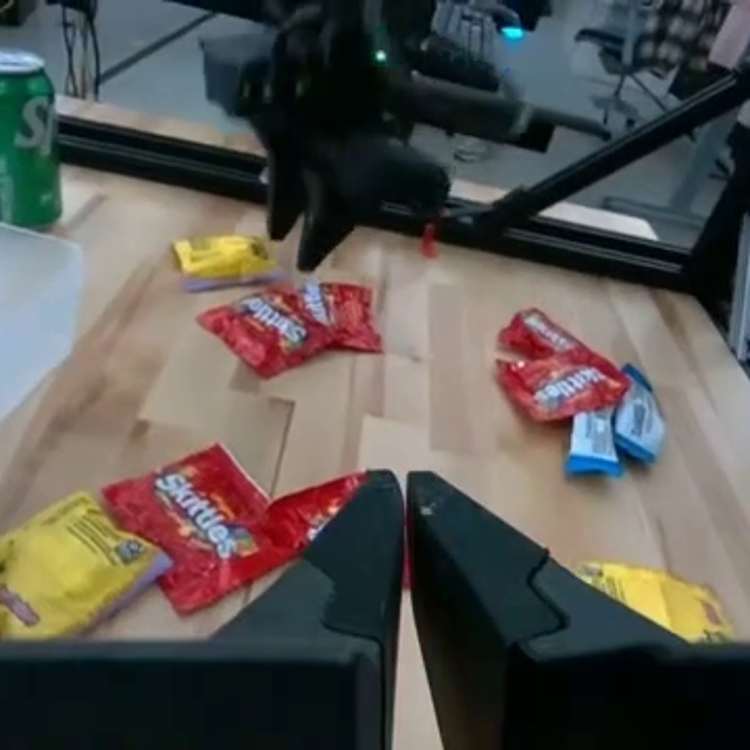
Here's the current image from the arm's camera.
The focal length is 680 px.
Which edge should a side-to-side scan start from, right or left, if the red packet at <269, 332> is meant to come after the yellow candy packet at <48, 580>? left
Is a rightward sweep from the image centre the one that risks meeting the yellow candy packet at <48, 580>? no
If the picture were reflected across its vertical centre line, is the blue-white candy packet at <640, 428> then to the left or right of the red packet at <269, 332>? left
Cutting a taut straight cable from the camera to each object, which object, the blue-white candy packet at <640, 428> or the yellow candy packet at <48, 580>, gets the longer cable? the blue-white candy packet
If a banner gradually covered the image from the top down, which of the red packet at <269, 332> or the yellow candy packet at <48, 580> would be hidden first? the red packet
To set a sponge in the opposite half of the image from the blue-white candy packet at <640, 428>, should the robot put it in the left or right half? left
